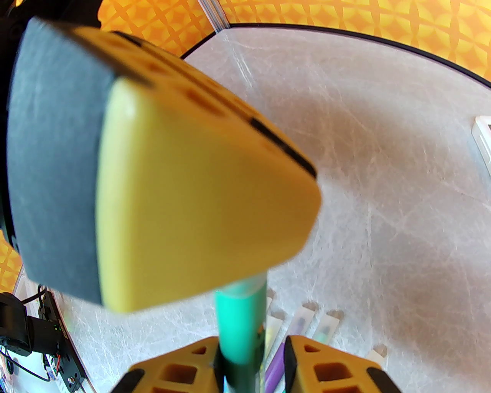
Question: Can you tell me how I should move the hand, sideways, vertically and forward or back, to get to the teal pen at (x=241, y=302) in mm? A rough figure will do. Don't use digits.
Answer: left four millimetres, up thirty-one millimetres, back eight millimetres

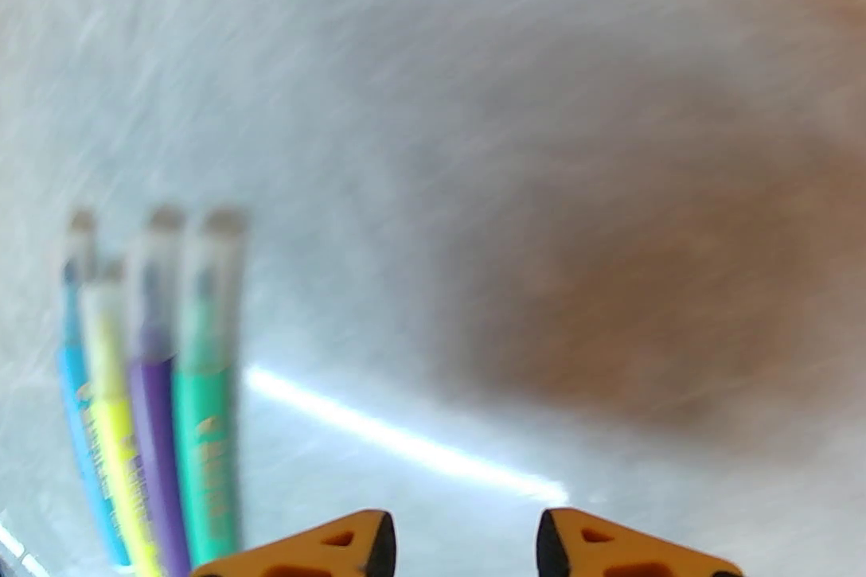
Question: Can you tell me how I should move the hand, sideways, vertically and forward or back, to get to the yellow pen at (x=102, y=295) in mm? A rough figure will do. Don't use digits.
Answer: left one hundred ten millimetres, up ten millimetres, forward fifty-seven millimetres

